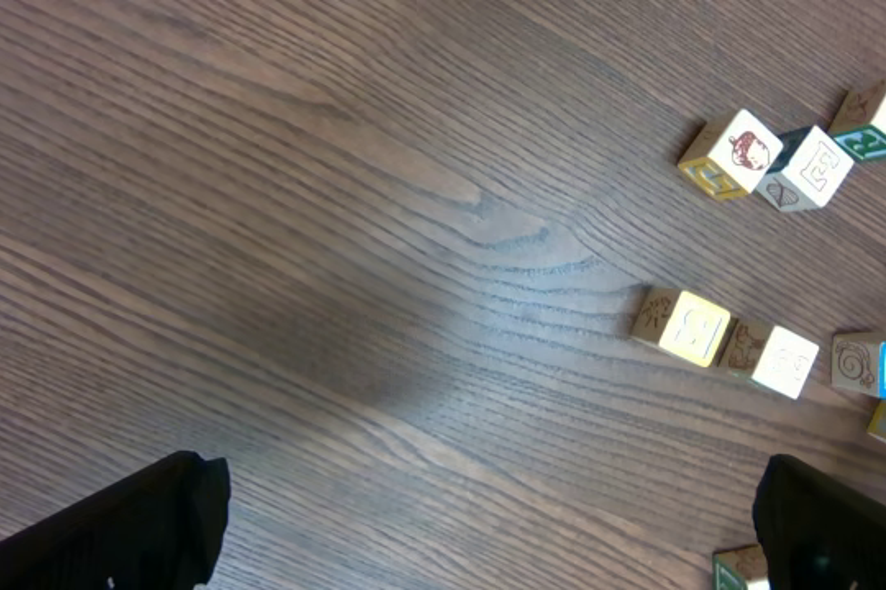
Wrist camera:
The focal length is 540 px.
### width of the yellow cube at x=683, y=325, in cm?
Probably around 4.1 cm.

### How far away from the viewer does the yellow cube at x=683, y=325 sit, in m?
About 0.261 m.

